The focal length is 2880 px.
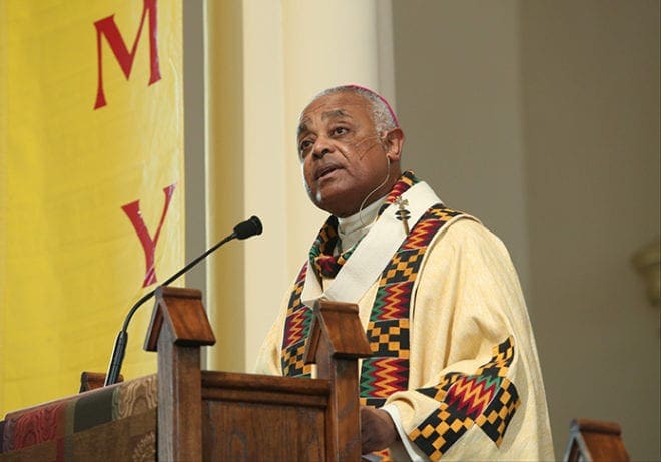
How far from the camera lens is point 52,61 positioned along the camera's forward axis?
13.9m

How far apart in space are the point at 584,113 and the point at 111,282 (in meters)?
3.25

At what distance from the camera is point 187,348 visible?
542 cm

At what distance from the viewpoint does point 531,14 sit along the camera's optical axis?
15141 millimetres

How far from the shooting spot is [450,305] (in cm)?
793

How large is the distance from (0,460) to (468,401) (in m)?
1.26

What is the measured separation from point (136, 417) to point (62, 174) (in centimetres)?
818

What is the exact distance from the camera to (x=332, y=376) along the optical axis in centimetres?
571

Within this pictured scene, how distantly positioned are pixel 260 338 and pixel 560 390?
2731 millimetres

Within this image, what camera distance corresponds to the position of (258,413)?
18.4ft

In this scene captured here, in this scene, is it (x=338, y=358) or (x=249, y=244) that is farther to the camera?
(x=249, y=244)

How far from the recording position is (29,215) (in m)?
13.6

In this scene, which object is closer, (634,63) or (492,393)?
(492,393)

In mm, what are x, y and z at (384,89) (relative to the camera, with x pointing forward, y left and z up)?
(11923, -222, 585)

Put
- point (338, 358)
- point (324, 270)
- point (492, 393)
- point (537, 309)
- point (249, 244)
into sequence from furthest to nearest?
1. point (537, 309)
2. point (249, 244)
3. point (324, 270)
4. point (492, 393)
5. point (338, 358)

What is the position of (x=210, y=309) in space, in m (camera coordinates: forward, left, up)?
(12.33, 0.51, -0.33)

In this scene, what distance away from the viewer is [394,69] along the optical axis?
13676 mm

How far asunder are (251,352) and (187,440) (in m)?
6.64

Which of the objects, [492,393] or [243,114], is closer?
[492,393]

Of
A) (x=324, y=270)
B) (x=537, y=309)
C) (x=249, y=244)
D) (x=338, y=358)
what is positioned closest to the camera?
(x=338, y=358)

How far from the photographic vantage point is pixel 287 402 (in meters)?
5.67

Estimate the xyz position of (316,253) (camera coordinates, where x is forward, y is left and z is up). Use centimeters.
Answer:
(893, 4, -7)

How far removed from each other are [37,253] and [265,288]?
178 centimetres
